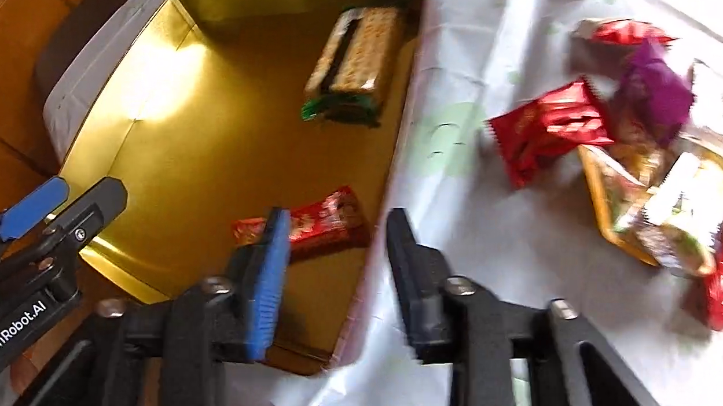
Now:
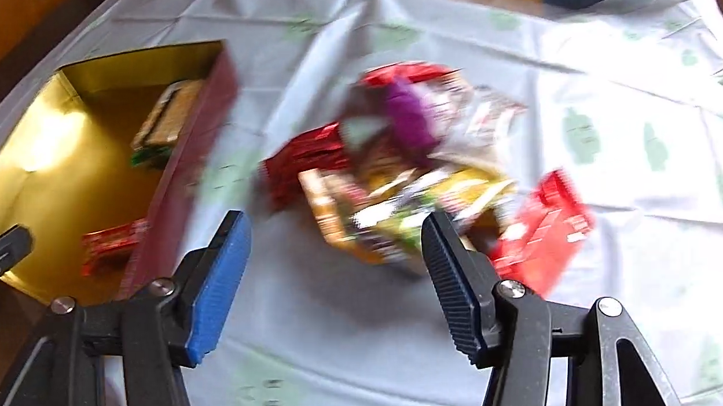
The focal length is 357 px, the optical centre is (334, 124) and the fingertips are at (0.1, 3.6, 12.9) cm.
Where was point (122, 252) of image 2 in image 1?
[308, 245]
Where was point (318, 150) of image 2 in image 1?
[575, 116]
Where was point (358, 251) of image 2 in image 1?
[629, 248]
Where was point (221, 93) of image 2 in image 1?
[427, 28]
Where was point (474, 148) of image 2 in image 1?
[715, 134]
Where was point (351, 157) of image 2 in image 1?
[608, 129]
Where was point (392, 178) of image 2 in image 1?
[648, 160]
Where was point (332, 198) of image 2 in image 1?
[603, 181]
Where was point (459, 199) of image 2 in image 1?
[716, 195]
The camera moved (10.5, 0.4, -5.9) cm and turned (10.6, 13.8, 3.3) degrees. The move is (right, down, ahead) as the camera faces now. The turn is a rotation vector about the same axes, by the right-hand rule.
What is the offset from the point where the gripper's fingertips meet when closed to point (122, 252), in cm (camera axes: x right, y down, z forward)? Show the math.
Match in image 1: (308, 245)
Lens distortion: too large to triangulate
Depth by eye ≈ 21.8 cm
Right of the camera ≈ -15.7 cm
Down from the camera ≈ 9.5 cm
Offset = (right, down, depth) - fingertips = (-15.7, 9.5, 21.8) - (0.1, 3.6, 12.9) = (-15.8, 5.9, 8.9) cm
Between the fingers? no
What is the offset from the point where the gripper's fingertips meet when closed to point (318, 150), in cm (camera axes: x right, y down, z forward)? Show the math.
Match in image 1: (575, 116)
Lens distortion: too large to triangulate
Depth by eye ≈ 25.4 cm
Right of the camera = (x - centre x) × depth / focal length = (318 - 334) × 25.4 / 357 = -1.1 cm
Down from the camera = (y - centre y) × depth / focal length = (150 - 124) × 25.4 / 357 = 1.8 cm
Offset = (right, down, depth) - fingertips = (-1.1, 1.8, 25.4) - (0.1, 3.6, 12.9) = (-1.2, -1.8, 12.5) cm
Between the fingers? no
